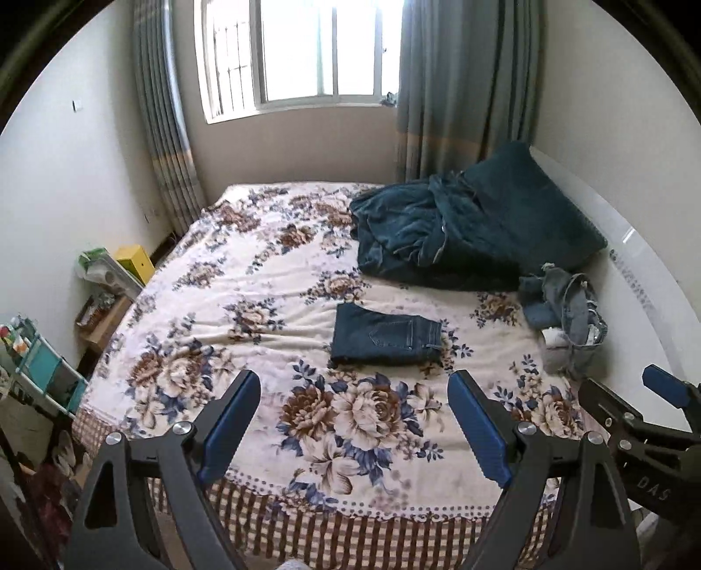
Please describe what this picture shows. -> The picture shows a bedroom in which black and blue robotic grippers are positioned before a bed with a floral cover, on which a folded pair of dark jeans, other garments and a dark pillow are lying.
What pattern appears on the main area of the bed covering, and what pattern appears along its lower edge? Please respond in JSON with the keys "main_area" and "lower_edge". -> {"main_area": "floral", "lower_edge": "checked"}
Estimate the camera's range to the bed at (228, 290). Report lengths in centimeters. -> 90.0 cm
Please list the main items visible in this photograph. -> Bed, folded jeans, pillow, clothing, curtains, window, robot grippers
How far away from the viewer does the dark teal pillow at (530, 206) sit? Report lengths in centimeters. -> 83.2 cm
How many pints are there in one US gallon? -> There are eight pints in one US gallon.
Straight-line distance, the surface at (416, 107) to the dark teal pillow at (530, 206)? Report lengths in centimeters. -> 86.4 cm
